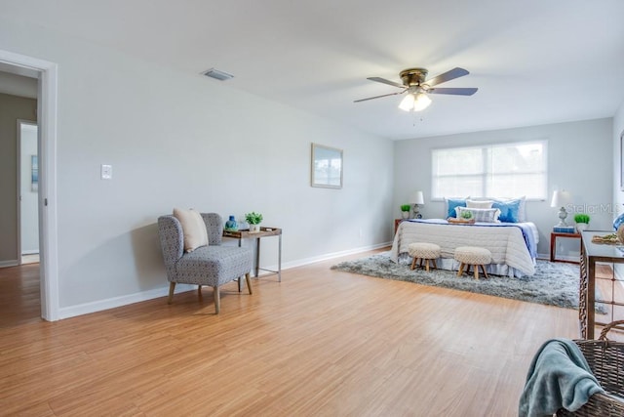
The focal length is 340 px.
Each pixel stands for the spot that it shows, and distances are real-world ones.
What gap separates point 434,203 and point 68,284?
21.0 feet

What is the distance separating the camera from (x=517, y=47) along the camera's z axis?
9.61 feet

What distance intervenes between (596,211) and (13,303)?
7828 millimetres

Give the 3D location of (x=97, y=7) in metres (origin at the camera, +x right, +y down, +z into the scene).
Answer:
(-1.51, -1.42, 2.40)

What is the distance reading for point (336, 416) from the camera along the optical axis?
159cm

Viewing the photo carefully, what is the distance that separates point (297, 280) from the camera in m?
4.23

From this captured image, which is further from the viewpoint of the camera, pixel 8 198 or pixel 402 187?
pixel 402 187

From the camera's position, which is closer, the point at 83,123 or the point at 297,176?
the point at 83,123

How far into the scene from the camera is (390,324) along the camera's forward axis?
2.77 metres

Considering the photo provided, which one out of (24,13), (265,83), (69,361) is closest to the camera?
(69,361)

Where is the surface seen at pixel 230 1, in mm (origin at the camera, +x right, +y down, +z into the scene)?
(-555, -1409, 2318)

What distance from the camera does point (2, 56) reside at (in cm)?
253

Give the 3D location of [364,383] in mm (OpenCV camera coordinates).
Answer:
(289, 968, 1887)

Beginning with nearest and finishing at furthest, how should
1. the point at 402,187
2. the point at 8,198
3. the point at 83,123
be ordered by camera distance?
the point at 83,123
the point at 8,198
the point at 402,187

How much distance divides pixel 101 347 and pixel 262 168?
2.81 metres

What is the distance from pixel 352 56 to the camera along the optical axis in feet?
10.4

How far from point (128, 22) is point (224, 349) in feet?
8.30

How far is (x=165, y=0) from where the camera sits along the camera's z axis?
2.31 meters

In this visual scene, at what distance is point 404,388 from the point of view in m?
1.84

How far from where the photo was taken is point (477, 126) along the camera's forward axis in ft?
20.2

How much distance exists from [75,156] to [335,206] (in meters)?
3.89

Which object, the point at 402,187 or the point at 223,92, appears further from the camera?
the point at 402,187

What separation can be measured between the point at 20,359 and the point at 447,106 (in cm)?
521
